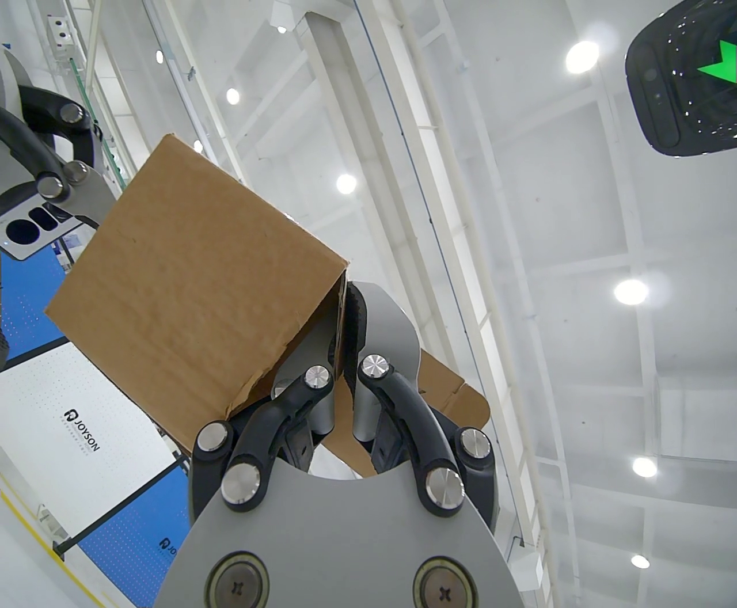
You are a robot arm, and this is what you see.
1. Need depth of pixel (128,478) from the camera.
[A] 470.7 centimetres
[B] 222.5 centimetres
[B] 222.5 centimetres
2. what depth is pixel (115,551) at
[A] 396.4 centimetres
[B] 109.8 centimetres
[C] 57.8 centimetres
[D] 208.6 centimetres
[D] 208.6 centimetres
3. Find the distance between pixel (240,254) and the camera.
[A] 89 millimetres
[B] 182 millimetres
[A] 89 millimetres
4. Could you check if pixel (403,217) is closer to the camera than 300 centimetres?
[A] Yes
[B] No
[B] No
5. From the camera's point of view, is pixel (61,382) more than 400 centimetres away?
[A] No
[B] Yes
[A] No
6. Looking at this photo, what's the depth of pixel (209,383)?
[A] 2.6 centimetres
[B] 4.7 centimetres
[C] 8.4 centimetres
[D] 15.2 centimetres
[C] 8.4 centimetres
